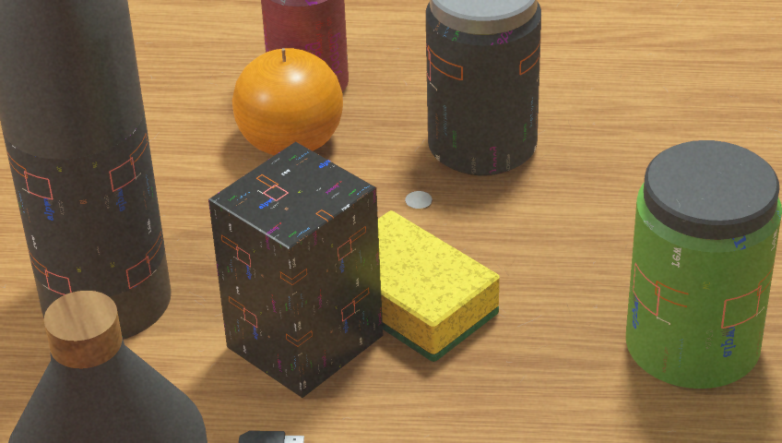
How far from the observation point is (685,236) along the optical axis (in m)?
1.03

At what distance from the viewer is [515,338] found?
1.14 meters

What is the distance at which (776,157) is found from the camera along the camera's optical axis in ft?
4.20

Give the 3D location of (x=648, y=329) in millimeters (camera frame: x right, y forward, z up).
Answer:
(160, 1086, -67)

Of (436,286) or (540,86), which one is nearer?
(436,286)

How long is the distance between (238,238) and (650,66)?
44.8cm

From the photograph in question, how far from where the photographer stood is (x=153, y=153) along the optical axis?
1.30 metres

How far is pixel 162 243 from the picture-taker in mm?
1152

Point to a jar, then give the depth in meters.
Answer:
(703,263), 1.029 meters

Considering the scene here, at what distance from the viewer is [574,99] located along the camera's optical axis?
1.34 m

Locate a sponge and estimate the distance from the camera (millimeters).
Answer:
[431, 289], 1131 millimeters

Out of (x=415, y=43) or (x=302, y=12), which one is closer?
(x=302, y=12)

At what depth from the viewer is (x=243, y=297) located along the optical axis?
1.09 m

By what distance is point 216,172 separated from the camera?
1285 millimetres

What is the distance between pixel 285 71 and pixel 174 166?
114mm

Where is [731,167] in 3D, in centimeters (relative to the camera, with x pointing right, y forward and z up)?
(20.5, 105.0, 3.2)

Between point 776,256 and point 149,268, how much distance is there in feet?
1.40

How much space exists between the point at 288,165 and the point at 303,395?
0.482 ft

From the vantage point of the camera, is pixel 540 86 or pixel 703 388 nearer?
pixel 703 388
